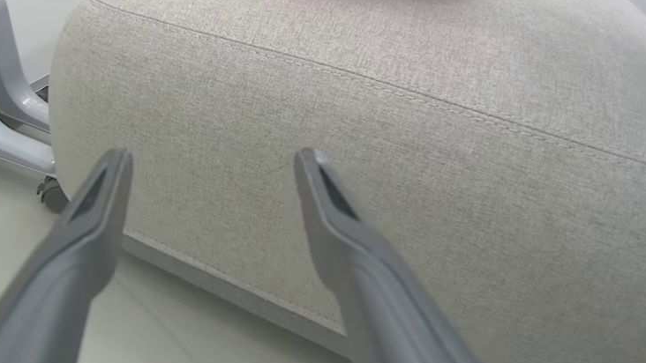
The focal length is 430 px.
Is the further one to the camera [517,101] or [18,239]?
[18,239]

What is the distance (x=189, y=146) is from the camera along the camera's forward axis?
31.3 cm

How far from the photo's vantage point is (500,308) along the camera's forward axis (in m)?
0.32

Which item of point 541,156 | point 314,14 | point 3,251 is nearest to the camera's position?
point 541,156

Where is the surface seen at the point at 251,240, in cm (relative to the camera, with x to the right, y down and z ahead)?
(-5.8, 4.7, 35.0)

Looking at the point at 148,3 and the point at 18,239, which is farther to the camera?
the point at 18,239

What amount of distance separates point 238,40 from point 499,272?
0.741ft

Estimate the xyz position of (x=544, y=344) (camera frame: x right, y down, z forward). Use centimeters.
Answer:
(14.1, 10.5, 32.7)

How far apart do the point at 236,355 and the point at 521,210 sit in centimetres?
32.5

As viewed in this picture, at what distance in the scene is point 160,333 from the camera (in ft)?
1.52

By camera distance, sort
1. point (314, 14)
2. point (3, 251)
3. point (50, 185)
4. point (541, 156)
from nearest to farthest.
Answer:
point (541, 156) → point (314, 14) → point (3, 251) → point (50, 185)

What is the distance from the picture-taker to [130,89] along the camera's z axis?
0.30m

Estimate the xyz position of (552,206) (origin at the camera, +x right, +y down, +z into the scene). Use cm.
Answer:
(12.8, 1.3, 28.0)

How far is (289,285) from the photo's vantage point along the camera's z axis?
37.0 cm

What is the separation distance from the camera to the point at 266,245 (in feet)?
1.14

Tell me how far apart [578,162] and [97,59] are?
1.081ft

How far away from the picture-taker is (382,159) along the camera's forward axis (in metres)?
0.29

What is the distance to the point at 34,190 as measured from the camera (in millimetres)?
547

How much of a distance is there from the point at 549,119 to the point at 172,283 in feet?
1.36

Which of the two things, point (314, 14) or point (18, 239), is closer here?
point (314, 14)

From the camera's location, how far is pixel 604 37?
35.1cm

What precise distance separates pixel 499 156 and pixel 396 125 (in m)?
0.06

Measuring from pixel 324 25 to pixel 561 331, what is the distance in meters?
0.25
